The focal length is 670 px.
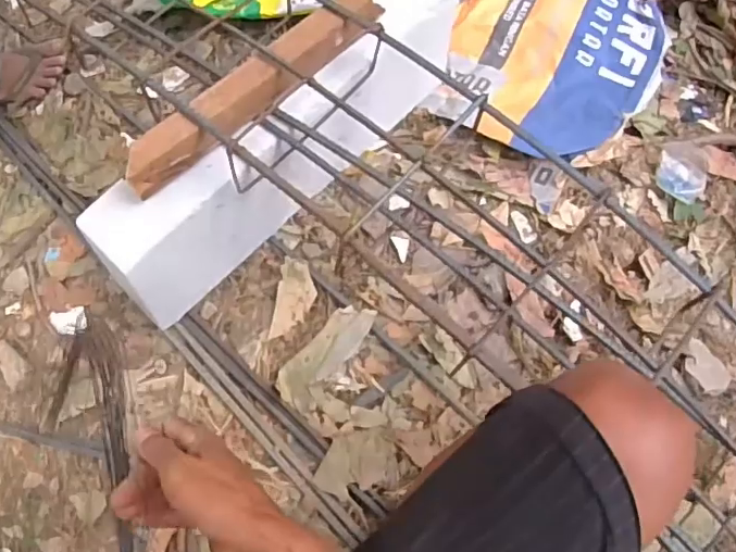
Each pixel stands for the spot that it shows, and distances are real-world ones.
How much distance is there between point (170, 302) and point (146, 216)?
13.1 cm

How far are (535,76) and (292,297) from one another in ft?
1.65

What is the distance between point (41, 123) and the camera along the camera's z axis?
0.97 metres

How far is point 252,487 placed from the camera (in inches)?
16.95

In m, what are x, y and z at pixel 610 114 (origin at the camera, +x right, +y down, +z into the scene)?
(0.377, -0.238, 0.944)

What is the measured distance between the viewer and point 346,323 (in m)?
0.85

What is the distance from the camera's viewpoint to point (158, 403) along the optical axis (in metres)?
0.67

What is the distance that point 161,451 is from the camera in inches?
17.62

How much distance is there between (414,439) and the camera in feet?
2.62

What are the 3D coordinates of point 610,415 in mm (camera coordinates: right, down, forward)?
(148, 78, 374)

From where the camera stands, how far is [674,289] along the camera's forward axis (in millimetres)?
854

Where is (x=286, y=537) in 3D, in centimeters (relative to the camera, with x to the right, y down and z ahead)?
(-4.6, 16.6, 40.1)

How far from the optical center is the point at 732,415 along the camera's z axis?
0.79m

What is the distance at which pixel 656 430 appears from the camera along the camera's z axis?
37.2 cm
